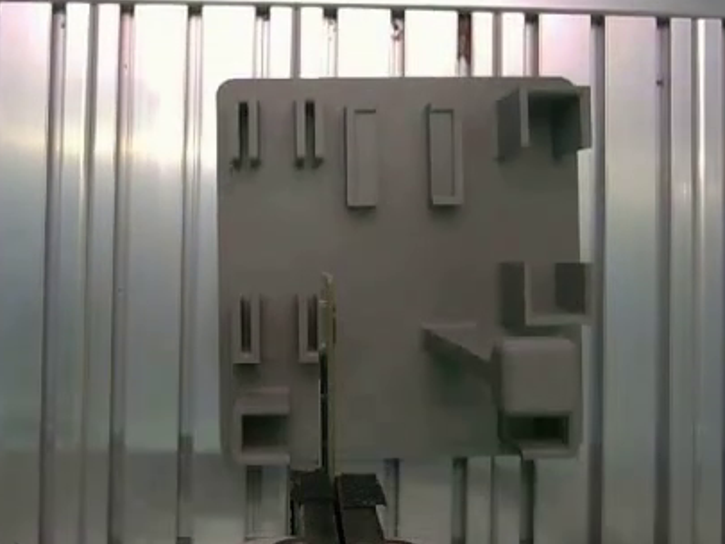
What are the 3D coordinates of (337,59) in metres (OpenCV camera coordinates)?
(-0.015, -0.124, 0.410)

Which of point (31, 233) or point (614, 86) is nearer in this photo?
point (31, 233)

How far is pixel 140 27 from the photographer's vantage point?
39.6 cm

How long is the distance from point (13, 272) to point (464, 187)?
26.4 centimetres

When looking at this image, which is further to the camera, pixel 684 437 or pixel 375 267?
pixel 684 437

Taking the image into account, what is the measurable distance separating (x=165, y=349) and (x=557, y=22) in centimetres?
30.0

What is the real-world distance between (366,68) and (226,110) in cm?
8.6

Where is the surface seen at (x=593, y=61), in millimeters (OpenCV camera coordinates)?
(137, -126, 432)

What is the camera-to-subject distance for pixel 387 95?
406mm

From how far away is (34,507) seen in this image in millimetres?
395

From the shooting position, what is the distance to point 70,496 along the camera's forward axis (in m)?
0.40

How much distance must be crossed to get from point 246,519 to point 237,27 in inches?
11.26

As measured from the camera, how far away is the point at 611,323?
43.4 centimetres

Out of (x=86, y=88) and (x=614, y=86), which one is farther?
(x=614, y=86)

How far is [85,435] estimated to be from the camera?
39.8 centimetres

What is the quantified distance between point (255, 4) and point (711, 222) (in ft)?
0.98

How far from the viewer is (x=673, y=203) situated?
43.7 cm

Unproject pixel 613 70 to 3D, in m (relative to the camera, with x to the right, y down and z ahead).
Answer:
(0.148, -0.120, 0.430)

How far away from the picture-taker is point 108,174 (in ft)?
1.30

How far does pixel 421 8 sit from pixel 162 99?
0.533ft

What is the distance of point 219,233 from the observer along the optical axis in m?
0.40
